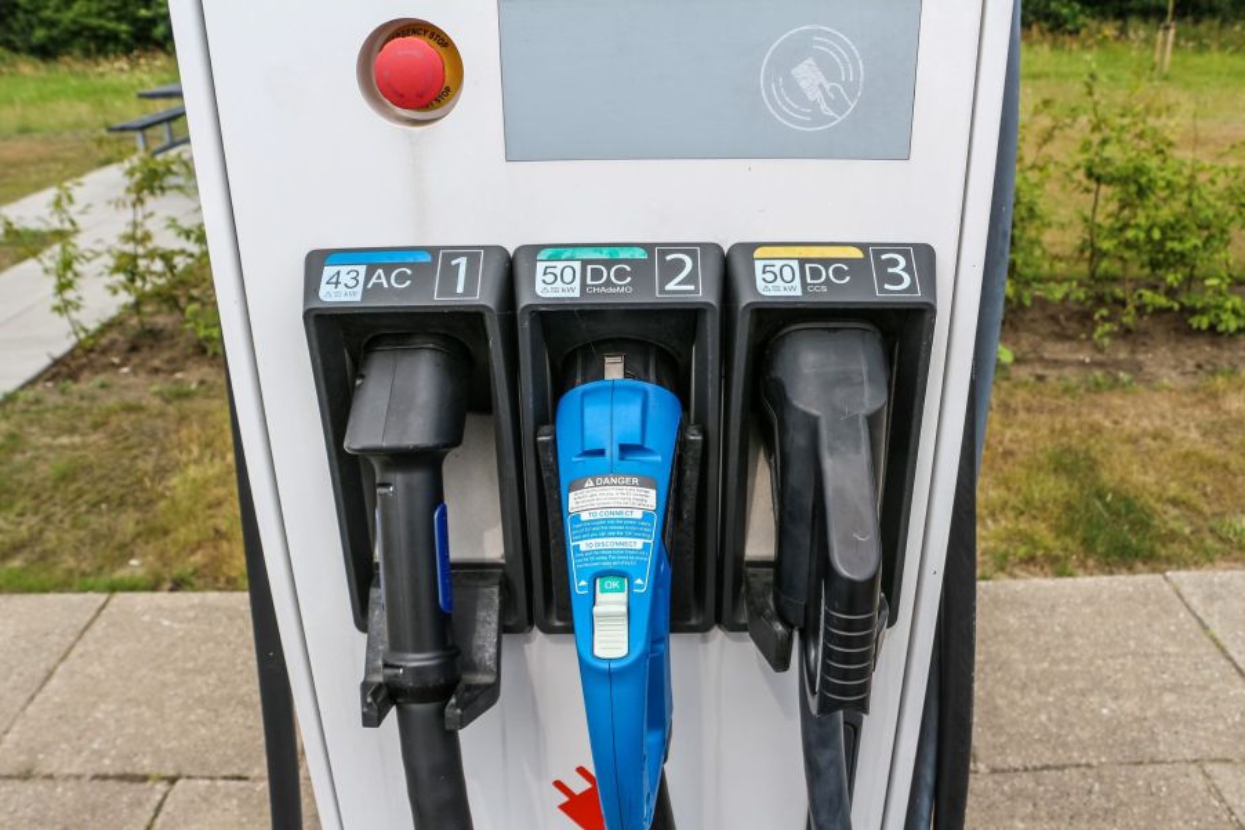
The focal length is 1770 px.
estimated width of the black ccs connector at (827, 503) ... 62 millimeters
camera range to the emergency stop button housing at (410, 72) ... 1047 millimeters
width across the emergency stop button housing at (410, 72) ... 65 millimeters
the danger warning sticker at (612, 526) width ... 54 millimeters
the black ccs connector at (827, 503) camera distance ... 1048 millimeters
